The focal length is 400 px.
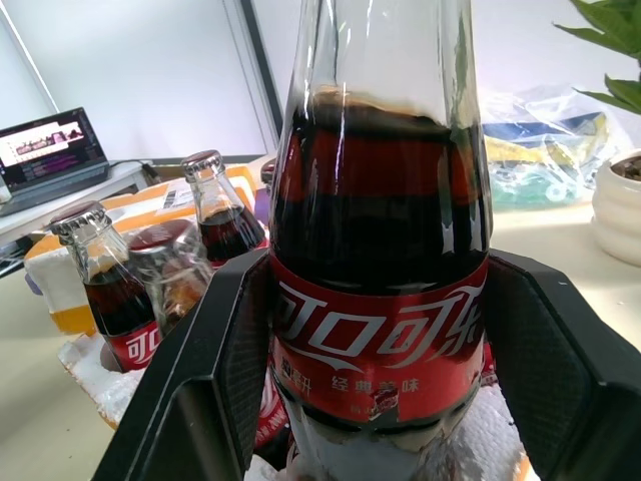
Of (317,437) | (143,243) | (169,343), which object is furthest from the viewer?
(143,243)

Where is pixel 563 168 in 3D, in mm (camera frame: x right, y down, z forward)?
(281, -81, 445)

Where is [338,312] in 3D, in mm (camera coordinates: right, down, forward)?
(4, 13, 72)

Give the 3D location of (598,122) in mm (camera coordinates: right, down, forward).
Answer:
(337, -140, 467)

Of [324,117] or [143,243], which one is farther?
[143,243]

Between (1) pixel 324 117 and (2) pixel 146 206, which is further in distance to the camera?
(2) pixel 146 206

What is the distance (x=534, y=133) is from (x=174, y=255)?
43.4 cm

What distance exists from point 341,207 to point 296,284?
1.7 cm

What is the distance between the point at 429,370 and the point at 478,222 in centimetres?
3.0

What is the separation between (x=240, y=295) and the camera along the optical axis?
7.3cm

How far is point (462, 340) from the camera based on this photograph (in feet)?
0.25

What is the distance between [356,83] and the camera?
0.229 feet

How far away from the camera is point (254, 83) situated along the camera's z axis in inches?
37.46

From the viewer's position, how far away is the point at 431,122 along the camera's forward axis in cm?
7.0

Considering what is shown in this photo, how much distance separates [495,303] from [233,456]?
0.06 metres

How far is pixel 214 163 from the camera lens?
216mm

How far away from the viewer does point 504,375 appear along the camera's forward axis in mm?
78

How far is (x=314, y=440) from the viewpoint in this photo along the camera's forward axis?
85 millimetres

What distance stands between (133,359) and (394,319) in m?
0.22

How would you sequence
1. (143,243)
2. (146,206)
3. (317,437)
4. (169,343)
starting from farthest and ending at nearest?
1. (146,206)
2. (143,243)
3. (317,437)
4. (169,343)

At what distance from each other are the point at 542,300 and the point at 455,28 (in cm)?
5.0

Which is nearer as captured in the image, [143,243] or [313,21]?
[313,21]

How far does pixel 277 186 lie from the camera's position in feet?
0.26
